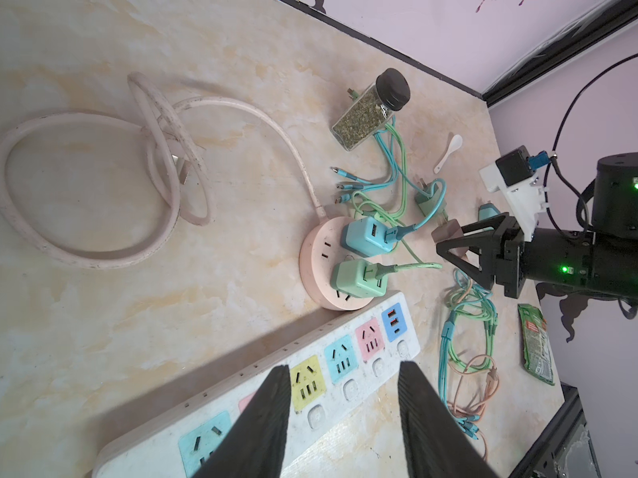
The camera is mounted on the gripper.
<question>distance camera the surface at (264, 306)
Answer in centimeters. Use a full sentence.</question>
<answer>The estimated depth of the surface at (264, 306) from the camera is 27.8cm.</answer>
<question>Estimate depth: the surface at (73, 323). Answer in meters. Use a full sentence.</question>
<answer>From the lens, the surface at (73, 323) is about 0.210m away.</answer>
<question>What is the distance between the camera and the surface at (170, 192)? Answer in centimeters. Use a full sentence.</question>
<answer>The camera sees the surface at (170, 192) at a depth of 25.2cm.</answer>
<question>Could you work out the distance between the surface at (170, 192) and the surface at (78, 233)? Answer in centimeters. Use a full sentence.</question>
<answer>The direct distance between the surface at (170, 192) and the surface at (78, 233) works out to 6.8cm.</answer>
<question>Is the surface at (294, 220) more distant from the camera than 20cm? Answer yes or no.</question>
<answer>Yes</answer>
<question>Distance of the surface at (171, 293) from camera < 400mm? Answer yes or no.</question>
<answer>Yes</answer>
